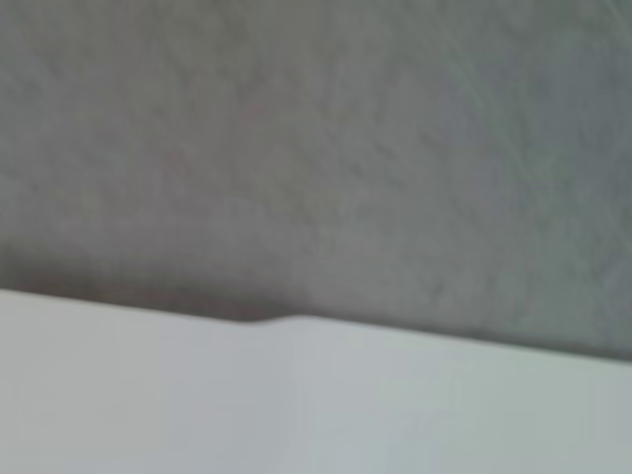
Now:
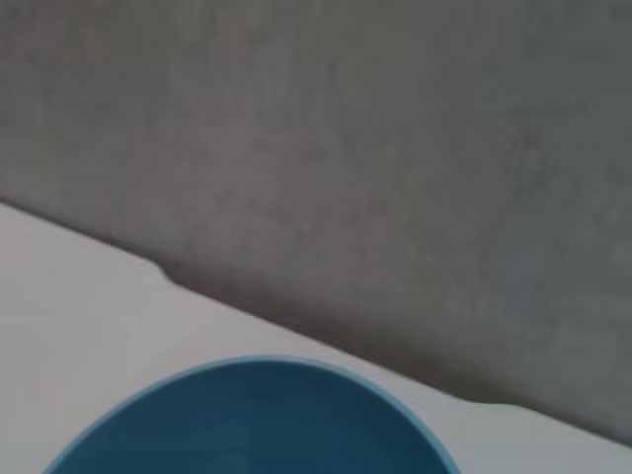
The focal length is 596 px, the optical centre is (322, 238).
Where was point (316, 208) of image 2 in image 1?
[51, 159]
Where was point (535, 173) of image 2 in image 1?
[259, 76]
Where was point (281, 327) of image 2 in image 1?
[49, 300]
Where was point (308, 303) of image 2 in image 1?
[76, 268]
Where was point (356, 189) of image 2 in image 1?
[87, 128]
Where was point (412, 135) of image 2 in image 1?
[127, 56]
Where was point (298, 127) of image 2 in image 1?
[4, 68]
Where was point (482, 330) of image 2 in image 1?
[255, 255]
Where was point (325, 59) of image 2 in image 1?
out of view
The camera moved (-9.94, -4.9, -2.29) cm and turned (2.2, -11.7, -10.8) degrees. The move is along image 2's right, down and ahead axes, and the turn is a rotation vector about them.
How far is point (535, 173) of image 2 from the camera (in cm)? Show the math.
In image 1: (259, 76)
Lens distortion: small
Corrected for the turn = (259, 76) rotated by (-2.2, 11.7, 10.8) degrees = (410, 102)
Disparity in x = 410 - 535 = -125 px
Pixels from centre = 410 - 322 = 88 px
Depth = (focal length * move right - pixels from centre * move ahead) / disparity = (596 * (-9.94) - 88 * (-2.29)) / (-125) = (-5924.24 - (-201.52)) / (-125) = -5722.72 / (-125) = 45.8 cm
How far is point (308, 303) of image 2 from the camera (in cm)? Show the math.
In image 1: (76, 268)
Lens distortion: small
Corrected for the turn = (76, 268) rotated by (-2.2, 11.7, 10.8) degrees = (205, 256)
Disparity in x = 205 - 308 = -103 px
Pixels from centre = 205 - 322 = -117 px
Depth = (focal length * move right - pixels from centre * move ahead) / disparity = (596 * (-9.94) - (-117) * (-2.29)) / (-103) = (-5924.24 - 267.93) / (-103) = -6192.17 / (-103) = 60.1 cm
